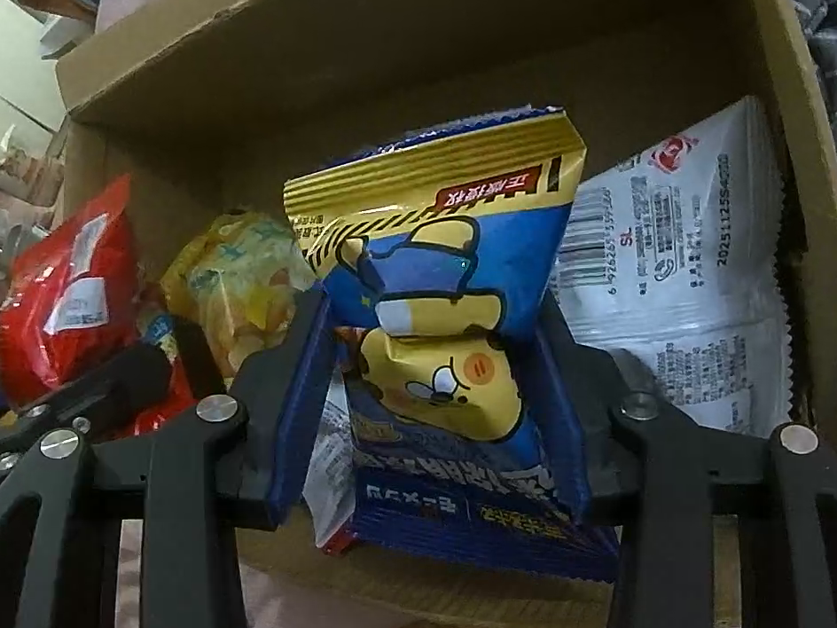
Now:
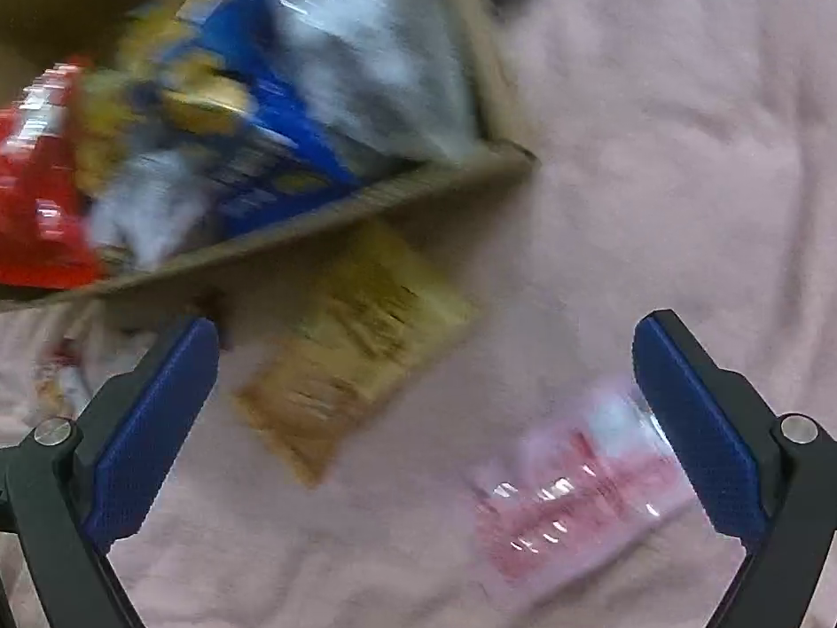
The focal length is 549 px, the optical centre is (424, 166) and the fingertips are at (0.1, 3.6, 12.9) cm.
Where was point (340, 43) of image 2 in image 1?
[644, 369]
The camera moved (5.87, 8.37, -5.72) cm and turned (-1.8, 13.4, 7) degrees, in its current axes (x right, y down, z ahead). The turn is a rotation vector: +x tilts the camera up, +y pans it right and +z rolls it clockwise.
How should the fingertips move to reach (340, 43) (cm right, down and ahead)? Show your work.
In image 1: (644, 369)
Lens distortion: significant, but it mostly cancels in the depth
Without the rotation = (644, 369) rotated by (1.8, -13.4, -7) degrees = (524, 318)
Disparity in y = 318 - 43 = 275 px
Pixels from centre = 318 - 166 = 152 px
Depth = (focal length * move down - pixels from centre * move ahead) / disparity = (549 * 8.37 - 152 * (-5.72)) / 275 = (4595.13 - (-869.44)) / 275 = 5464.57 / 275 = 19.9 cm
Right of the camera ≈ -3.1 cm
Down from the camera ≈ -4.6 cm
Offset = (right, down, depth) - fingertips = (-3.1, -4.6, 19.9) - (0.1, 3.6, 12.9) = (-3.2, -8.2, 7.0) cm
Would closing now pinch that exact spot? no
